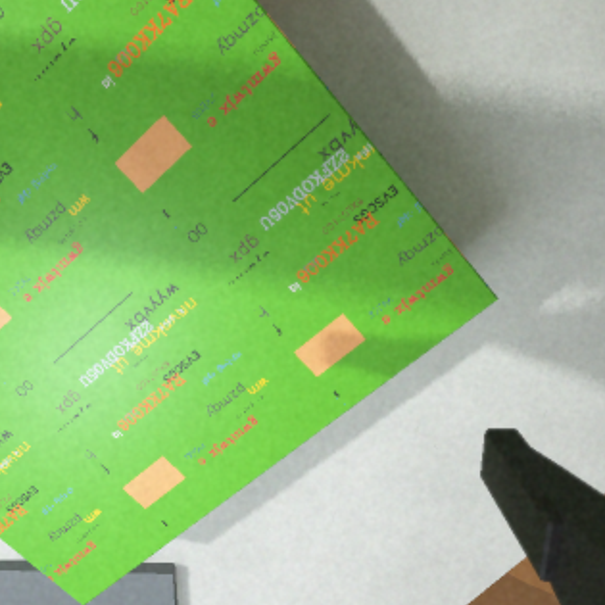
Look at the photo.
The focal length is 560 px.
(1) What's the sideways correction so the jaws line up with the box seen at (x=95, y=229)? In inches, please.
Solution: left by 1.8 inches
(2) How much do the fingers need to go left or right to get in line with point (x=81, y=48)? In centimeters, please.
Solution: left by 4.6 centimeters
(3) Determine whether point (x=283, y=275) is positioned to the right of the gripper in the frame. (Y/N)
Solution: Y
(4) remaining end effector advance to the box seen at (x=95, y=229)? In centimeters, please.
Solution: approx. 8.1 centimeters
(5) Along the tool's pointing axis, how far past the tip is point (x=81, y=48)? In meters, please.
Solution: approx. 0.080 meters
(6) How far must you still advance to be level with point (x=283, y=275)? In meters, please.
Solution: approx. 0.081 meters
